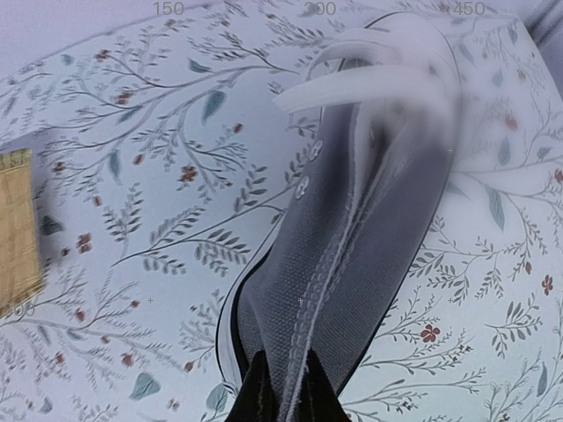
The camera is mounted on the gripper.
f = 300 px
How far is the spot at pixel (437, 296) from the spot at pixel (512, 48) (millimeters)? About 289 mm
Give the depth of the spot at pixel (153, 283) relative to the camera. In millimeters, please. About 201 mm
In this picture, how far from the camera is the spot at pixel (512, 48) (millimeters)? About 235 mm
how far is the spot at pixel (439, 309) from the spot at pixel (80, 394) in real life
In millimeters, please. About 302 mm
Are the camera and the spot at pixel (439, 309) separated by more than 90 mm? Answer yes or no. Yes
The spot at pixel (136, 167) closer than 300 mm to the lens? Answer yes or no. Yes
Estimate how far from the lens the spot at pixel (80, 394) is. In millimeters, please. About 183 mm
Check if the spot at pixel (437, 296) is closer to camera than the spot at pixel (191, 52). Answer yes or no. Yes
